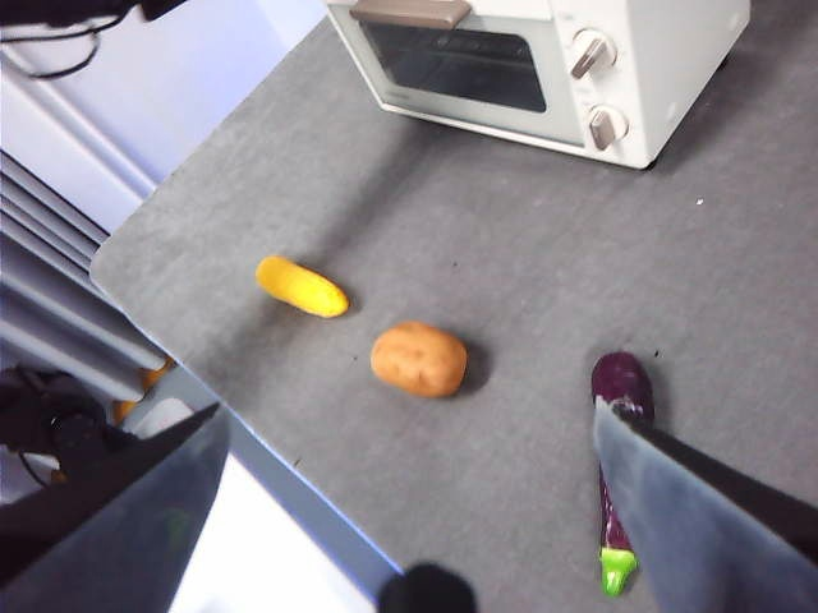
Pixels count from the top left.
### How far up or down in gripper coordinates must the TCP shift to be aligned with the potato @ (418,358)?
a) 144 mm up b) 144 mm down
b

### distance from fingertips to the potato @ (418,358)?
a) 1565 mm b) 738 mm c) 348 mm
c

